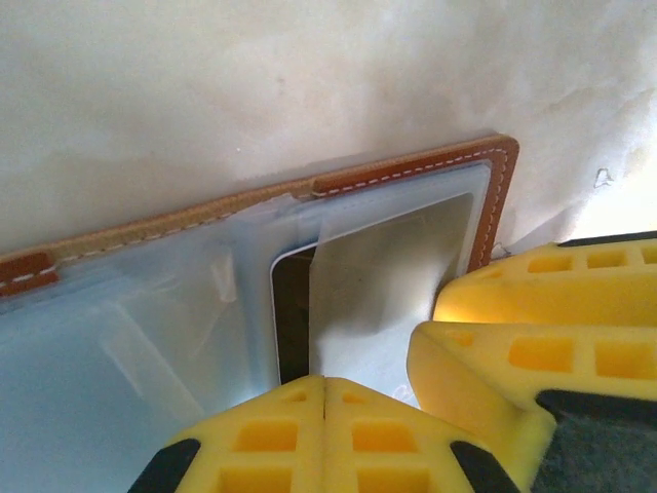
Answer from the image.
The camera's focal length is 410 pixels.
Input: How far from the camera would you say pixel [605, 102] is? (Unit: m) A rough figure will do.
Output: 0.12 meters.
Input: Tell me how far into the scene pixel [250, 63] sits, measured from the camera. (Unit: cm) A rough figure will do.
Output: 6 centimeters.
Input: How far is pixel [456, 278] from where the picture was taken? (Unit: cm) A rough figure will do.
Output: 11 centimeters.
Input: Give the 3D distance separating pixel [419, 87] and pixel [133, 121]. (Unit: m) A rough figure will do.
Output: 0.05 meters.
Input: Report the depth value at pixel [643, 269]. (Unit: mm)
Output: 86 millimeters.
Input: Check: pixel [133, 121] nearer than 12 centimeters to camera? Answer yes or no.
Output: Yes.
